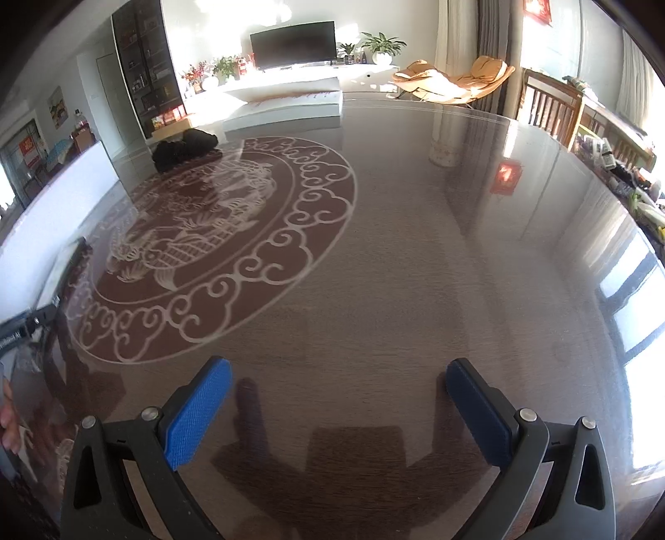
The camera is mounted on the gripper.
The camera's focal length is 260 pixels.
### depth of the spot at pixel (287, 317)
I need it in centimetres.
13.8 centimetres

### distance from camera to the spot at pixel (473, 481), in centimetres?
7.8 centimetres

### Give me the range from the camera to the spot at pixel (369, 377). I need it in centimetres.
11.5 centimetres

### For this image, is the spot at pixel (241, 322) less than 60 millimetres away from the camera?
no

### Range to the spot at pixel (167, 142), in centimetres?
27.7 centimetres

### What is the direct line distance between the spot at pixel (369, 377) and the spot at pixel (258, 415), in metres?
0.056 metres

